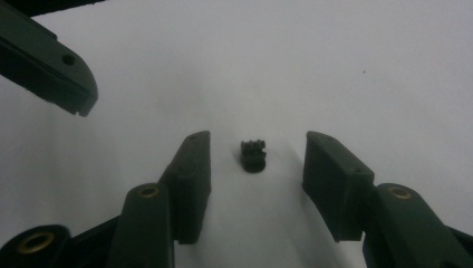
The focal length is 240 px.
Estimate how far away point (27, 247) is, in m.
0.05
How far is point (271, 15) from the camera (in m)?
0.18
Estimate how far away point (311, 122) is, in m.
0.13
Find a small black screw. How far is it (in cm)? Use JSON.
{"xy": [253, 154], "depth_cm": 11.5}
